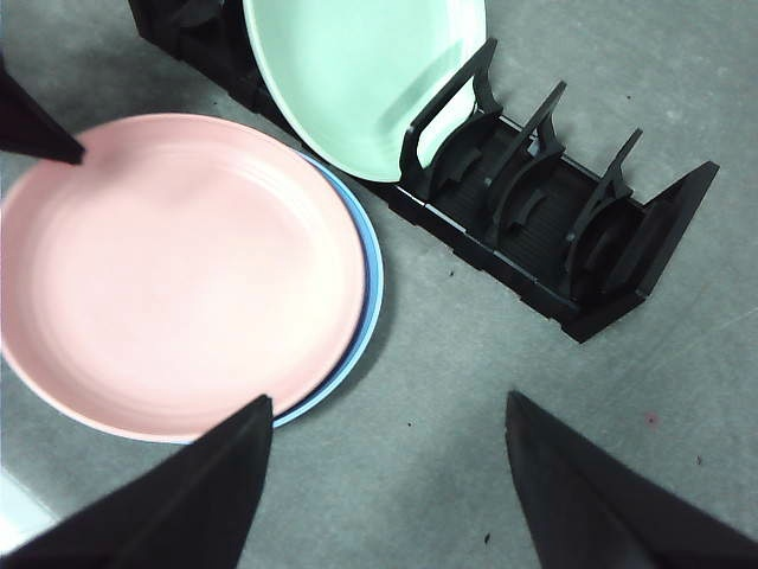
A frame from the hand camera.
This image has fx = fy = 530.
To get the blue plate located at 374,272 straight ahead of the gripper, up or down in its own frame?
In the tool frame, the vertical direction toward the blue plate located at 374,272 is down.

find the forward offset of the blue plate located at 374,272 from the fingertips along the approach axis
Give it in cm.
I'd say 20.9 cm.

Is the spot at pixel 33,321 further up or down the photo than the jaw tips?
In the photo, the spot at pixel 33,321 appears further up.

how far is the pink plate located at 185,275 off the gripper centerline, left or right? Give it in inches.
For the pink plate located at 185,275: 5.0 in left.

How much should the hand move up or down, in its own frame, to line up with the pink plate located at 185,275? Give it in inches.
For the arm to point straight at the pink plate located at 185,275, its up/down shift in the end effector's frame is 1.8 in down.

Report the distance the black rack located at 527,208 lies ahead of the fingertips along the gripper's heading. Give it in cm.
That'd be 26.9 cm.

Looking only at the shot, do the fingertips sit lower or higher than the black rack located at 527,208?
In the shot, the fingertips appear lower than the black rack located at 527,208.

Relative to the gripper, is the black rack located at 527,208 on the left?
nope

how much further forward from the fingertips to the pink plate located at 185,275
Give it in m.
Looks like 0.209 m.

